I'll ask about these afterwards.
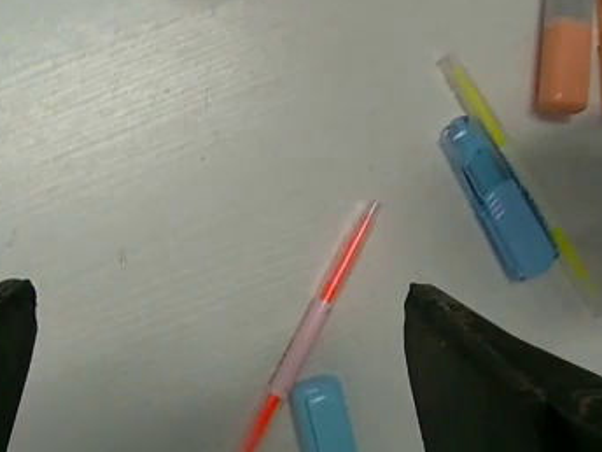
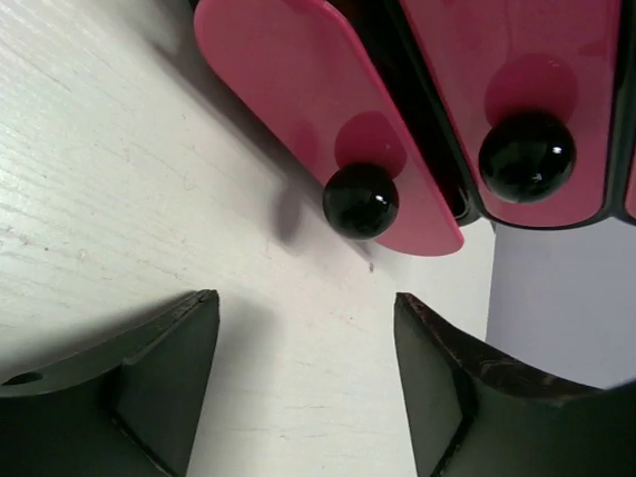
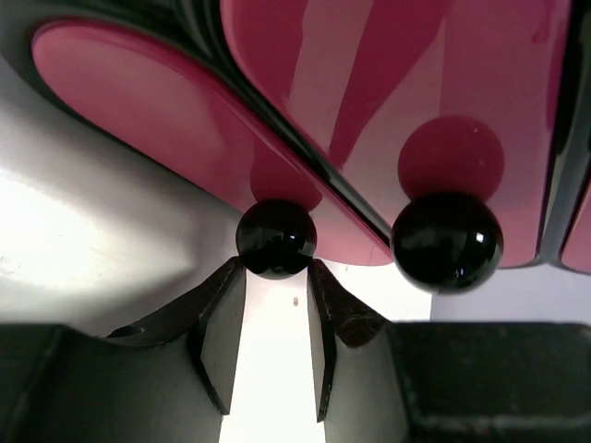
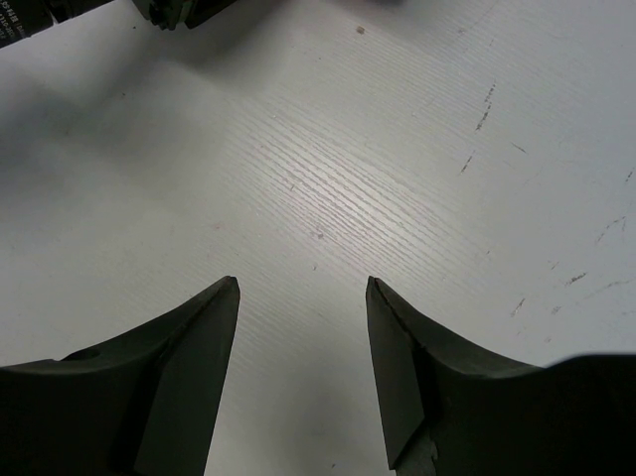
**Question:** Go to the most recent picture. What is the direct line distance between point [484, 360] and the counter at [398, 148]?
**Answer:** About 22.4 centimeters, straight-line.

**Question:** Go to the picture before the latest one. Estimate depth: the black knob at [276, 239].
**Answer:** The depth is 13.1 centimeters.

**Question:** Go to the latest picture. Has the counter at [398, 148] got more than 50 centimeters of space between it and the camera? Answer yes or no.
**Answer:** no

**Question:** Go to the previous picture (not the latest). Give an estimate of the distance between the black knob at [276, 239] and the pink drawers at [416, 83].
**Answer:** Around 7.5 centimeters, point to point.

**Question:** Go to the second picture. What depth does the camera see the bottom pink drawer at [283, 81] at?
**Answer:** It's roughly 13.9 centimeters from the lens.

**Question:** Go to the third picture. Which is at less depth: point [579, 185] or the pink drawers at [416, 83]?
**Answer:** Closer: the pink drawers at [416, 83]

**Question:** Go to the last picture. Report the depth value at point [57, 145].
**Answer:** 29.8 centimeters or so.

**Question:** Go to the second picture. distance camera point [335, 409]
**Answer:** 23.2 centimeters or so.

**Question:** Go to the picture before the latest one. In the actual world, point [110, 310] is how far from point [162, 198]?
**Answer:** It comes to 4.3 centimeters.

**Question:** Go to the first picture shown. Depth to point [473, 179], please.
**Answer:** I'd say 34.1 centimeters.

